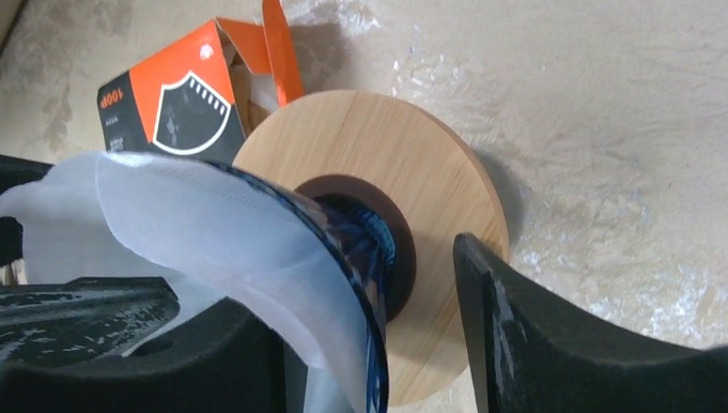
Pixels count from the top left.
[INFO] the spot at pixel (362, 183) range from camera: 17.5 cm
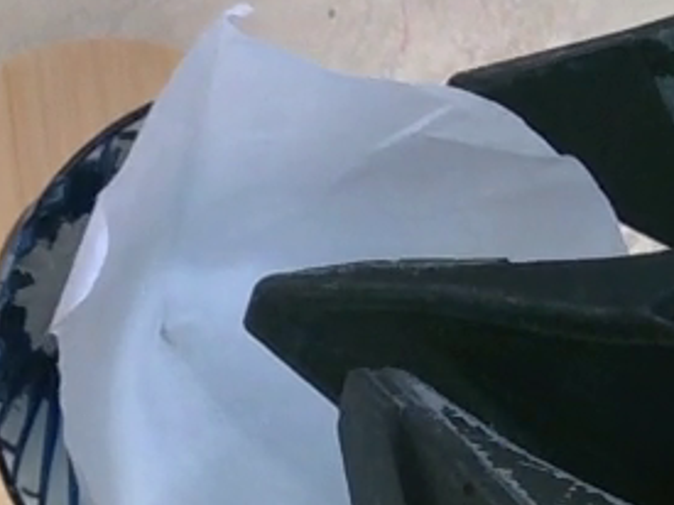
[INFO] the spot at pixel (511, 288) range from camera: 14.6 cm
